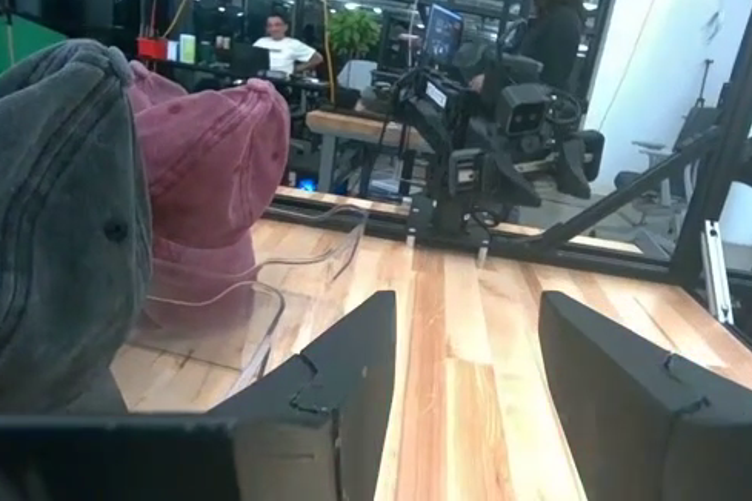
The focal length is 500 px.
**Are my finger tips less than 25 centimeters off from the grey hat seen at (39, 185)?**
yes

